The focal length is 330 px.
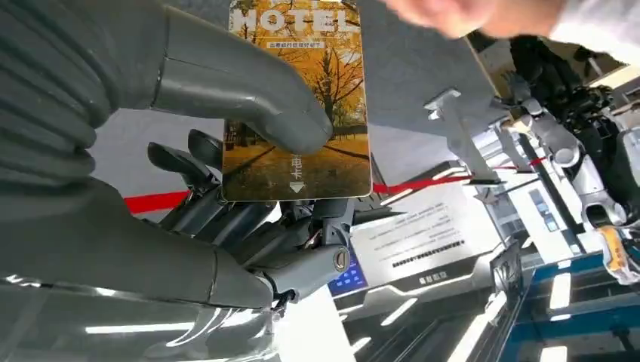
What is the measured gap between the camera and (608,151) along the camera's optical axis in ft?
4.798

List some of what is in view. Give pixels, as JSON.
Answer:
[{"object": "card", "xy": [337, 170]}]

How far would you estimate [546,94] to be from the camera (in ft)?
5.209

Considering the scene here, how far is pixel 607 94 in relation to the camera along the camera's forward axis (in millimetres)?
1511

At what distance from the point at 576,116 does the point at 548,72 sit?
259 mm

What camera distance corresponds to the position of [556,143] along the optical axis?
56.24 inches

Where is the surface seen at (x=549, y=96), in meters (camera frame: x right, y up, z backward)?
(1.122, 0.430, -1.587)

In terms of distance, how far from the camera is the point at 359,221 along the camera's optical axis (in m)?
1.169

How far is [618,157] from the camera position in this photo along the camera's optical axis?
1.433 m

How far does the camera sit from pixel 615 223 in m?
1.341

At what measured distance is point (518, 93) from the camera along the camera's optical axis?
1.563 metres

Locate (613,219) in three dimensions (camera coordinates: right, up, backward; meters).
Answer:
(1.209, -0.150, -1.334)
